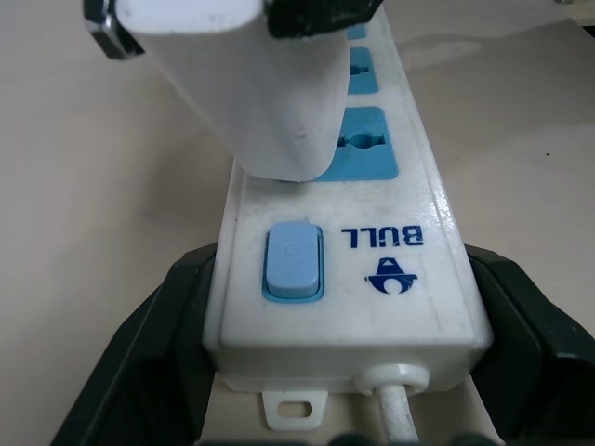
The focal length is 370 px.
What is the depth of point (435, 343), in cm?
6.8
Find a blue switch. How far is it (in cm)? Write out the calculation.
Pixel: (292, 281)
Edges: (265, 262), (322, 262)
Span in the image = 322 − 265 = 57 px
Physical span ≈ 1.2 cm
Depth = focal length × physical span / span in the image = 370 × 1.2 / 57 = 7.8 cm
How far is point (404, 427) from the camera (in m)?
0.071
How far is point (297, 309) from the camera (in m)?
0.073
